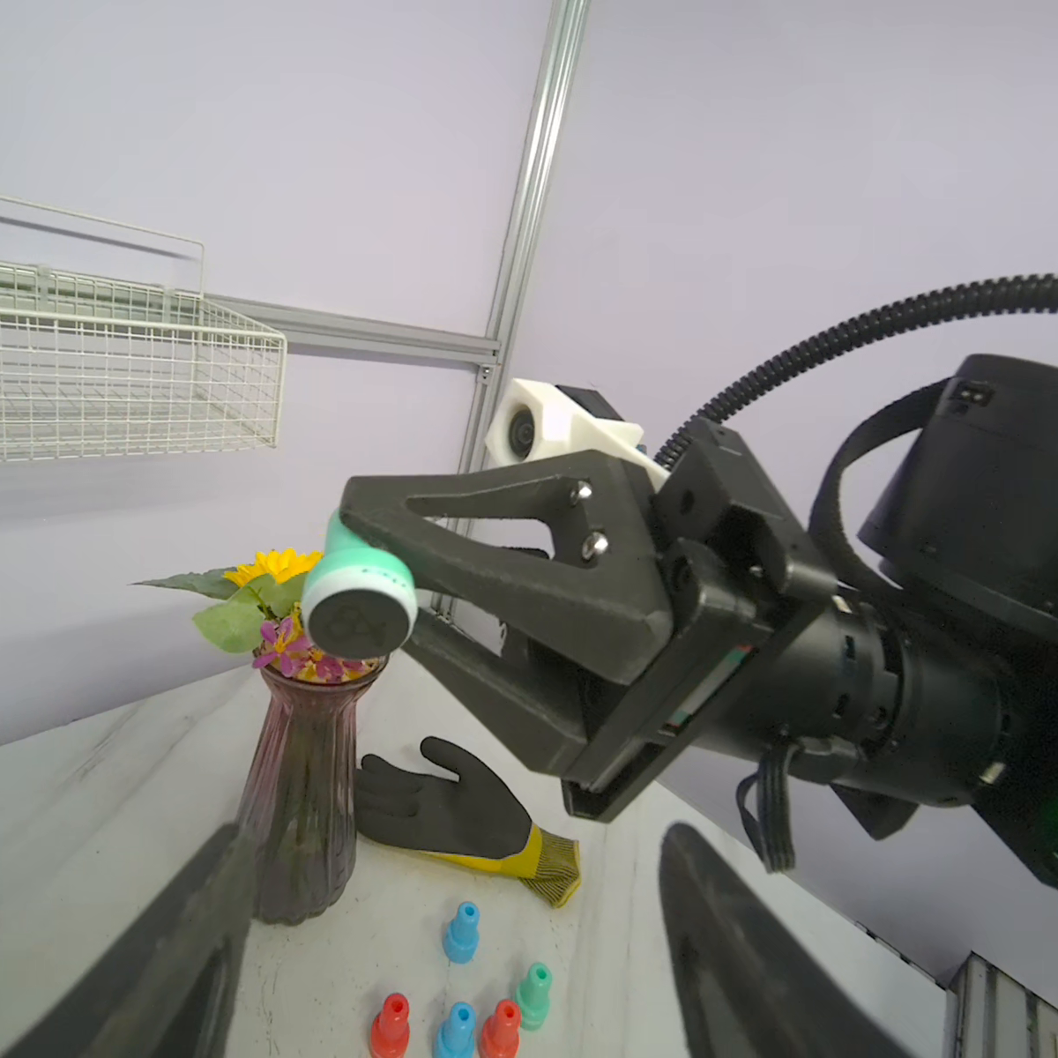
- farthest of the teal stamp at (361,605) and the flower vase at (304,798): flower vase
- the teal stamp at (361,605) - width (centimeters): 2.6
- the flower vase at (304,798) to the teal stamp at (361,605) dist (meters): 0.362
